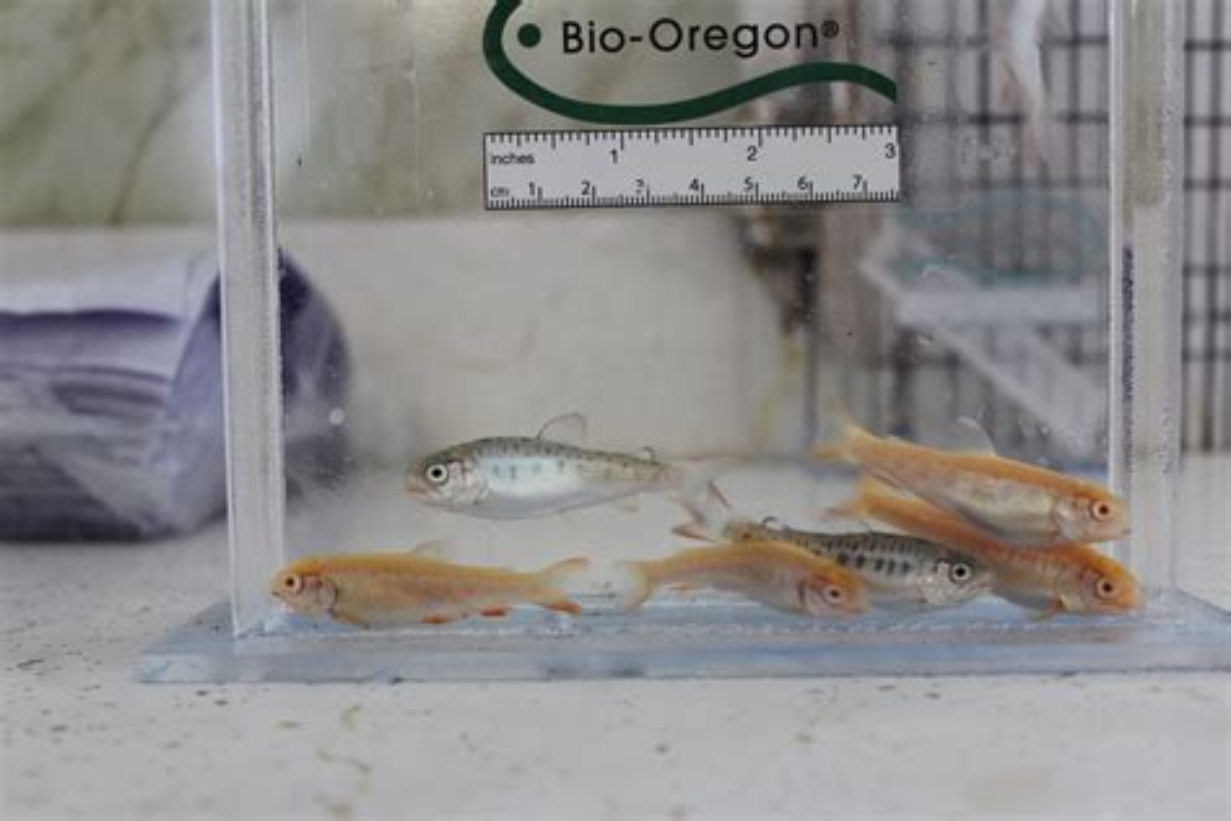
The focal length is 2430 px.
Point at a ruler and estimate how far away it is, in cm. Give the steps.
Position in the image: (692, 167)
Opposite edges: (484, 172), (899, 162)
Size in pixels = sqrt((899 - 484)^2 + (172 - 162)^2) = 415 px
Physical size: about 7.9 cm
Depth = focal length * physical size / size in pixels = 2430 * 7.9 / 415 = 46.3 cm
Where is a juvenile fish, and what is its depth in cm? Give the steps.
Position in the image: (988, 489)
Opposite edges: (819, 448), (1125, 528)
Size in pixels = sqrt((1125 - 819)^2 + (528 - 448)^2) = 316 px
Physical size: about 5.8 cm
Depth = focal length * physical size / size in pixels = 2430 * 5.8 / 316 = 44.6 cm
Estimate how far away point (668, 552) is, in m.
0.452
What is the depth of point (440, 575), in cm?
44.0
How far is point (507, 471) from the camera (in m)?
0.447
